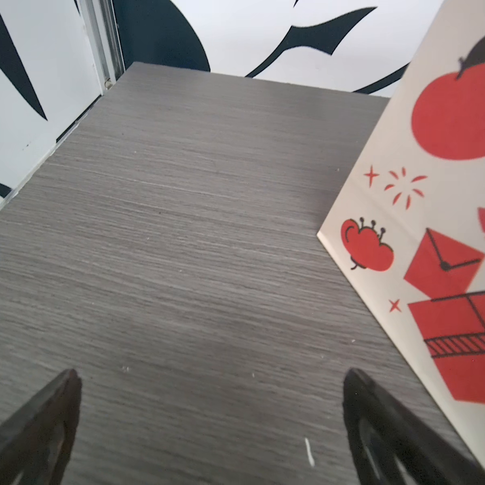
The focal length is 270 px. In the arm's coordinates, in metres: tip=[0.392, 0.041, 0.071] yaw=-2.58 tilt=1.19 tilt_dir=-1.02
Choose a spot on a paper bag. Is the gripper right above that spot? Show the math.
Paper bag: pixel (466, 260)
Going straight down, the gripper lands at: (202, 421)
Gap right in the image ≈ 0.116 m
Gap up in the image ≈ 0.045 m
Image right, in the arm's axes = (cos(yaw), sin(yaw)) = (cos(-2.58), sin(-2.58)) = (-0.846, -0.533)
Image up, in the arm's axes = (-sin(yaw), cos(yaw)) = (0.533, -0.846)
Move = gap right * image right + gap up * image up = 0.116 * (-0.846, -0.533) + 0.045 * (0.533, -0.846) = (-0.074, -0.100) m
Goal = tip + move = (0.392, 0.041) + (-0.074, -0.100) = (0.318, -0.059) m
Length of the move = sqrt((-0.074)^2 + (-0.100)^2) = 0.124 m
Lined up (within 0.02 m)? 0.124 >= 0.02, so no
